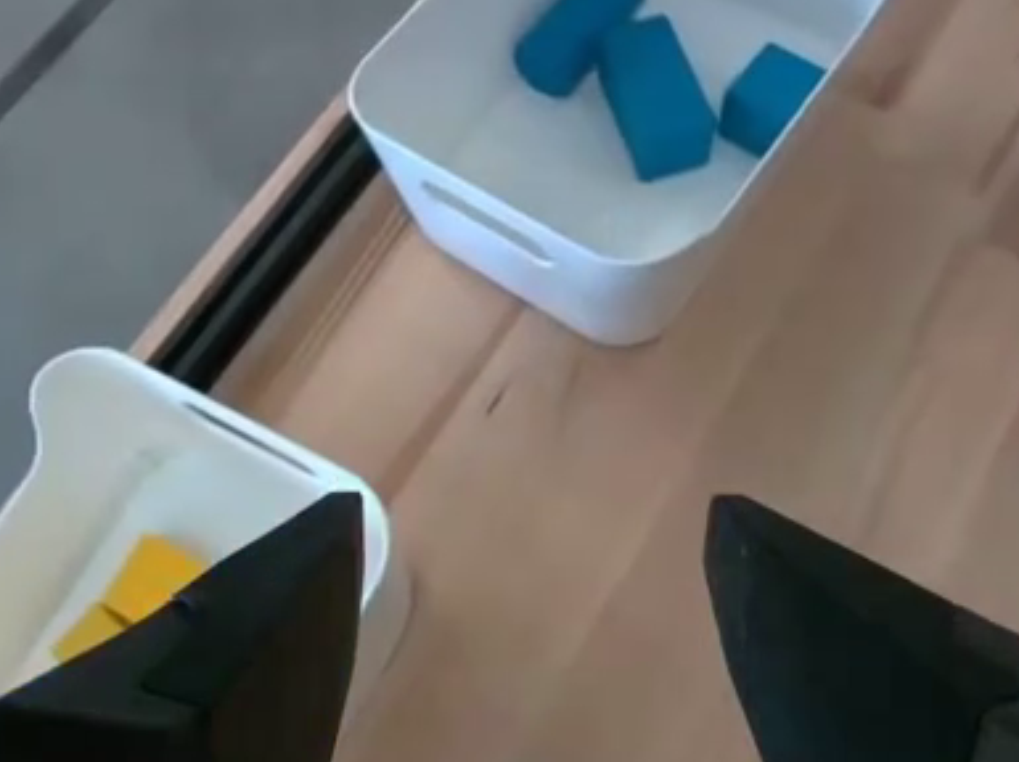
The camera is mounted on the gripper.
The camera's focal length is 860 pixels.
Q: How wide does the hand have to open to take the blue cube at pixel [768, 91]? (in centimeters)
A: The physical width of the blue cube at pixel [768, 91] comes out to 2.7 centimeters.
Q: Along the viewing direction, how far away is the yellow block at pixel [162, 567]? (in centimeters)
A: Looking through the camera, the yellow block at pixel [162, 567] is about 31.9 centimeters away.
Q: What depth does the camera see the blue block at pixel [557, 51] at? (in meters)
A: The blue block at pixel [557, 51] appears at a camera distance of 0.374 meters.
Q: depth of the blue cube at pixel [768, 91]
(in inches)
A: The estimated depth of the blue cube at pixel [768, 91] from the camera is 13.6 inches.
